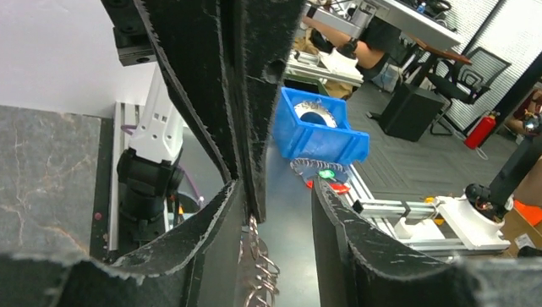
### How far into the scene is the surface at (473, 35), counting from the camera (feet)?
Roughly 13.2 ft.

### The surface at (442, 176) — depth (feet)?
9.9 ft, roughly.

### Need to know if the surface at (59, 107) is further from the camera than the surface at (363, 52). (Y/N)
N

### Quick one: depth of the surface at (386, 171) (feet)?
9.0 ft from the camera.

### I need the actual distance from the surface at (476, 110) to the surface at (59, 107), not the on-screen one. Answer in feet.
About 13.7 ft.

